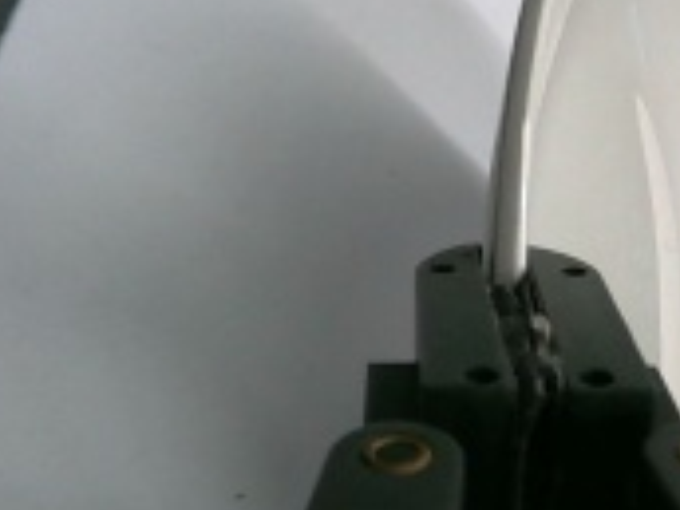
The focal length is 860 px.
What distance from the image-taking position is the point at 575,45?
0.199 m

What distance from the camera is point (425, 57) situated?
244 mm

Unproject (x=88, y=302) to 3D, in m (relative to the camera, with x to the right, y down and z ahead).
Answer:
(-0.037, 0.007, 0.133)

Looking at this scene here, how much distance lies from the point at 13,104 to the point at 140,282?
33mm

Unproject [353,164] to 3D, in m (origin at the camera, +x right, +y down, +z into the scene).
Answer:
(0.004, -0.021, 0.199)

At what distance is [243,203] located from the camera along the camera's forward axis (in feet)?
0.546

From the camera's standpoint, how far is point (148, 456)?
13.3 cm

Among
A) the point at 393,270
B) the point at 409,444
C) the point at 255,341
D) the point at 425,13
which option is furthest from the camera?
the point at 425,13

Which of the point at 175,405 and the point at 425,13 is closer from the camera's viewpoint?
the point at 175,405

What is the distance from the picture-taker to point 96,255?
5.39 inches

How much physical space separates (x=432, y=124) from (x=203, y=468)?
12.7cm

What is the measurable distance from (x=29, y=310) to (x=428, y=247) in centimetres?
11.1

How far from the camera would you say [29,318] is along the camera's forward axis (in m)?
0.125

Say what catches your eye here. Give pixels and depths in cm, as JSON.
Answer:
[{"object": "plate", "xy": [602, 85], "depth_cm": 21.1}]

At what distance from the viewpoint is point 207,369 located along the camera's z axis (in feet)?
0.483

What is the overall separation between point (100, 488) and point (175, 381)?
0.022 meters

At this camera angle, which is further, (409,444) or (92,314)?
(92,314)

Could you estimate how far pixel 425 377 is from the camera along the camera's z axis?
0.083 meters
